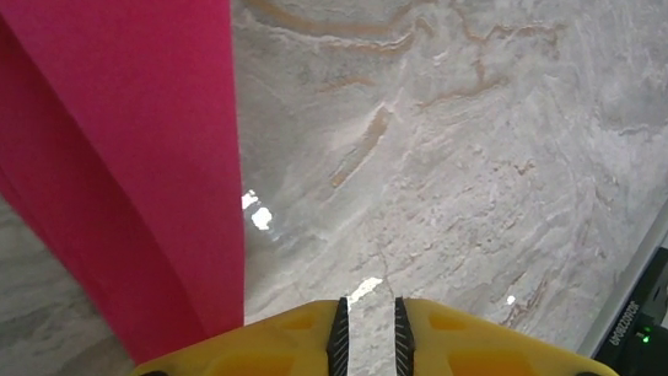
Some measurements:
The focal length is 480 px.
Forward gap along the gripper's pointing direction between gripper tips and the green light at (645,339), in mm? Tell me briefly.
167mm from the fingertips.

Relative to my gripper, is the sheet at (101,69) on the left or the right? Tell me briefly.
It's left for the sheet at (101,69).

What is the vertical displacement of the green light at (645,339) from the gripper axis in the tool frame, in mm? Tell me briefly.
Looks like 186mm down.

